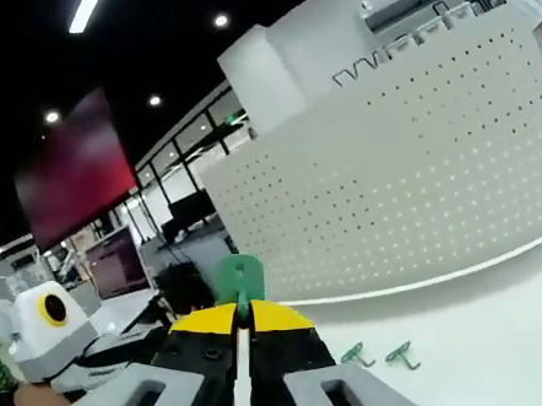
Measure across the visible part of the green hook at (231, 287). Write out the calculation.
True size ≈ 2.7 cm
Endpoints: (213, 287), (264, 287)
Size in pixels = 264 - 213 = 51 px
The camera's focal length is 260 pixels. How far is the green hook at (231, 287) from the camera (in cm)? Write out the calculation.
Depth = focal length · true size / size in pixels = 260 · 2.7 / 51 = 13.8 cm
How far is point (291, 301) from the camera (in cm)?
55.5
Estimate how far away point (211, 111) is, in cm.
418.6
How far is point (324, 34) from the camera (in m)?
2.419
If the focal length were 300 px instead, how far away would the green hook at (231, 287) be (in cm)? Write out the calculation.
Depth = focal length · true size / size in pixels = 300 · 2.7 / 51 = 15.9 cm
